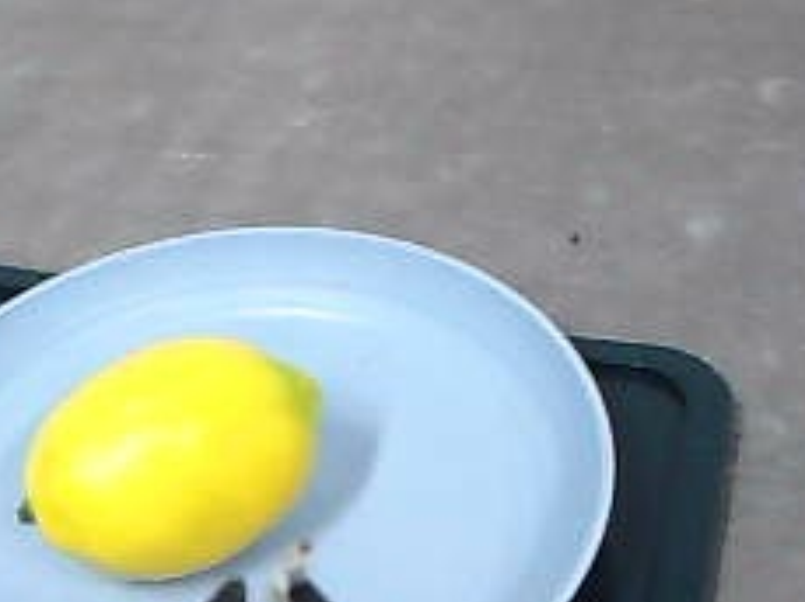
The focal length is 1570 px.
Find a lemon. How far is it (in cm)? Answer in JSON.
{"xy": [162, 453], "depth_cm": 38.0}
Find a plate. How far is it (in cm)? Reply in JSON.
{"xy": [467, 446], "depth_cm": 43.1}
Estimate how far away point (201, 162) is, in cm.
57.9
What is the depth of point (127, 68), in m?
0.638
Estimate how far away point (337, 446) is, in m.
0.444
